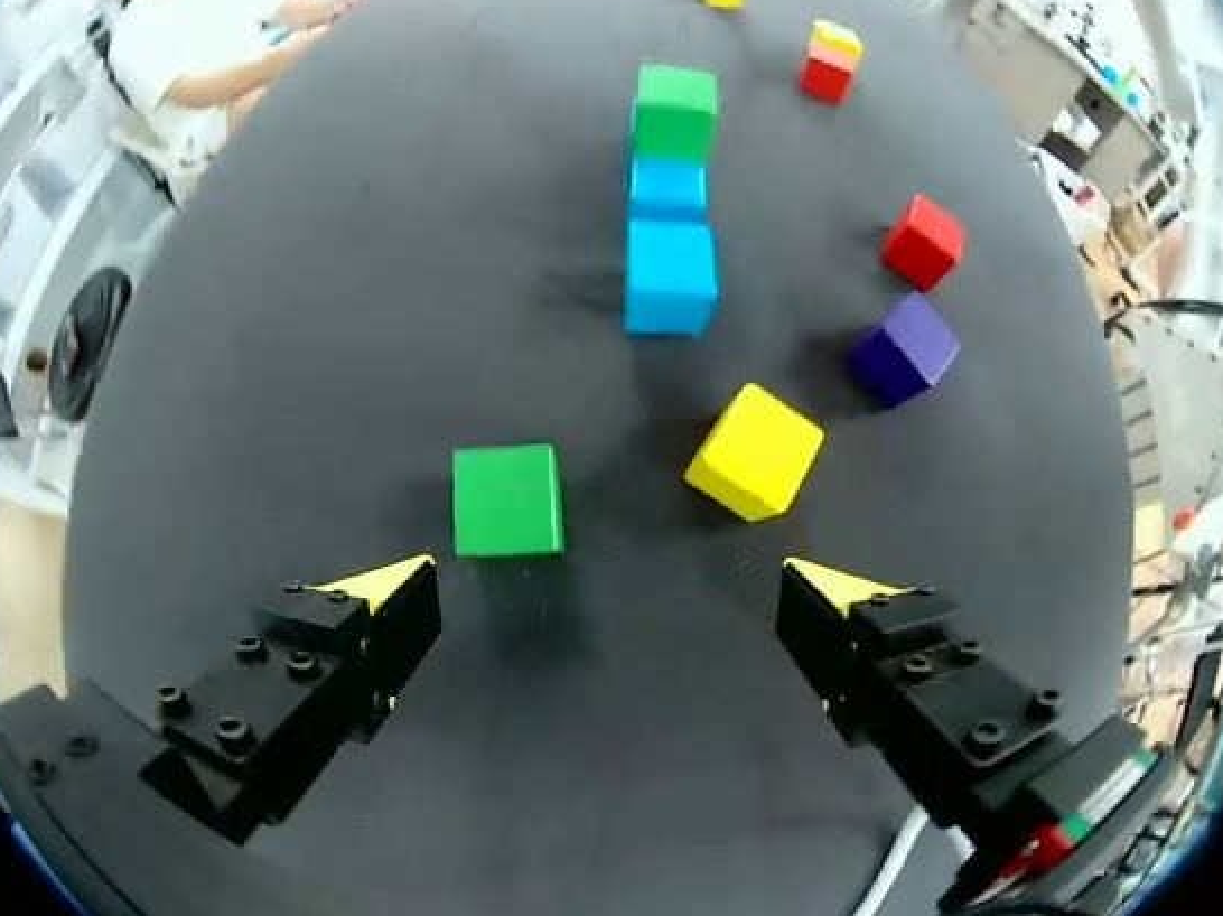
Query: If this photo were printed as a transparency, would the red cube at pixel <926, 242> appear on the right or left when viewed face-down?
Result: Left
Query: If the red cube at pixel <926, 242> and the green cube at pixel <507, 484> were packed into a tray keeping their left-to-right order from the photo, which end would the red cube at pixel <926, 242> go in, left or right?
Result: Right
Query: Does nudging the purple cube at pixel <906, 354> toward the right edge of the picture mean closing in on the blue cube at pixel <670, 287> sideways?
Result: No
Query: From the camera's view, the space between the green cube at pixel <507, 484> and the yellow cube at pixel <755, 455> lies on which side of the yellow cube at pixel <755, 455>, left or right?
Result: Left
